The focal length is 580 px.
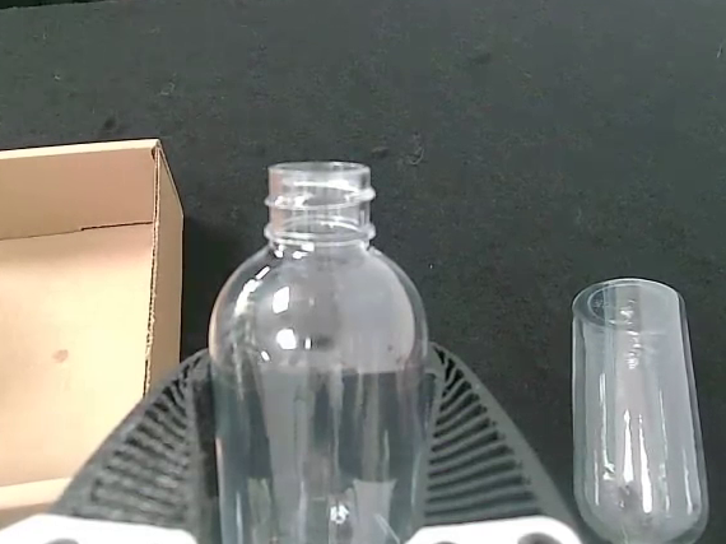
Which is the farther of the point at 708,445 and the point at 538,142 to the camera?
the point at 538,142

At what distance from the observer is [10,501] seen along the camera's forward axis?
6.70 inches

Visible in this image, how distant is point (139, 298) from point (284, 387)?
160 mm

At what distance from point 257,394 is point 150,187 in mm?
170

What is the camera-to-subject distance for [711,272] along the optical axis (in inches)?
10.43

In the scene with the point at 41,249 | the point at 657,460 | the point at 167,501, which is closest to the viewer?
the point at 167,501

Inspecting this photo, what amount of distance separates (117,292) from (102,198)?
0.04 meters

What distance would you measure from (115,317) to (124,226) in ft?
0.16

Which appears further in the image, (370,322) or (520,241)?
(520,241)

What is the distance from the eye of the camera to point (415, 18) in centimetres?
36.3

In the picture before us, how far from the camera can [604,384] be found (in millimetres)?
205

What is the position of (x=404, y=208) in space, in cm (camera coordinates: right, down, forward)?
(2.0, -3.1, 28.6)

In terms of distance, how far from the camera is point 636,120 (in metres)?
0.32

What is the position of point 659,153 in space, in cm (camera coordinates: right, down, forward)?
(15.1, -6.0, 30.2)

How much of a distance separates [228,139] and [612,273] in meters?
0.20

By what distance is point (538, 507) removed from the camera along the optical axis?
0.328ft

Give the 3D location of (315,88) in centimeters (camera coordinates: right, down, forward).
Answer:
(-2.8, -10.6, 33.3)

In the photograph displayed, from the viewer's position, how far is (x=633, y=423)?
0.19m

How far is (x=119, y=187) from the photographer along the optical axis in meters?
0.26

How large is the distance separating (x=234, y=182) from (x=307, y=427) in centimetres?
19.9

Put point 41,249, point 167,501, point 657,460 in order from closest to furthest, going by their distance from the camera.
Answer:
1. point 167,501
2. point 657,460
3. point 41,249

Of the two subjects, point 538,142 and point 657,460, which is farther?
point 538,142

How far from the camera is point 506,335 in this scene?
0.812ft
